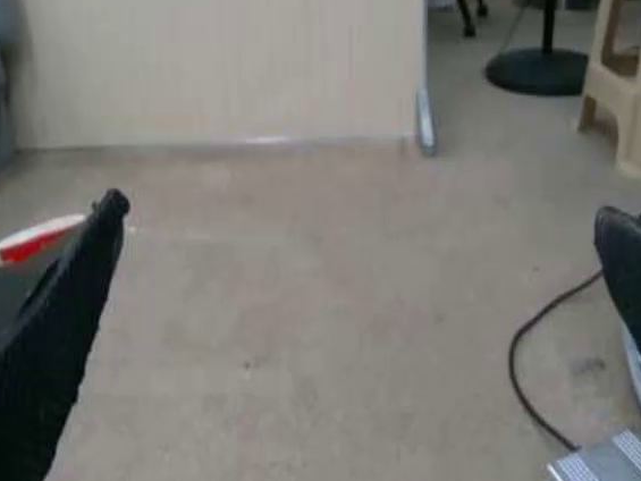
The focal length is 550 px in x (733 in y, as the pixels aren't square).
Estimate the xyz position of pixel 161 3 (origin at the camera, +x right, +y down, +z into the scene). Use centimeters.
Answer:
(-41.6, -46.3, 144.3)

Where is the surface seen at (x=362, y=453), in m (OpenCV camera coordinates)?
(0.051, 0.197, 0.683)

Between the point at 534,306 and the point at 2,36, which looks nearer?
the point at 534,306

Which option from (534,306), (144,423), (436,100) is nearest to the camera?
(144,423)

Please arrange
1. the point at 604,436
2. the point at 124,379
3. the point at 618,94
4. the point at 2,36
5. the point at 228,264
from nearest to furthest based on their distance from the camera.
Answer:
the point at 604,436, the point at 124,379, the point at 228,264, the point at 618,94, the point at 2,36

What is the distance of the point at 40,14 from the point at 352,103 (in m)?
0.858

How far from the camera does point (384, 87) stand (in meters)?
1.466

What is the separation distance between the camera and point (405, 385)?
0.773 metres

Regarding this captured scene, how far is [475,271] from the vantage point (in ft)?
3.241

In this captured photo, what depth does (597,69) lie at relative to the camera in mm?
1385

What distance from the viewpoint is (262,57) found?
1467mm

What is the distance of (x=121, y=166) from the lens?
1480mm

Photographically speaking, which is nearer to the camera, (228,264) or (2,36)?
(228,264)

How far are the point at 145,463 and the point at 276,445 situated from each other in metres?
0.163

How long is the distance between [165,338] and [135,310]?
0.338 ft

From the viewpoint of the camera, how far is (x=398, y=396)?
2.475ft

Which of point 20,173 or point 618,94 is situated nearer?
point 618,94

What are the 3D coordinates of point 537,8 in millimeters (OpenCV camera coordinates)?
(1075, -863, 2737)

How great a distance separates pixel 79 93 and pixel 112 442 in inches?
41.10

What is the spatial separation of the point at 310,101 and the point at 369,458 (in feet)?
3.126

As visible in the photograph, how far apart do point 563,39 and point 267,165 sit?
4.718 feet

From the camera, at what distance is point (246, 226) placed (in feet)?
3.835

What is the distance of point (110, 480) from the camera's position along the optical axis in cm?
67.2
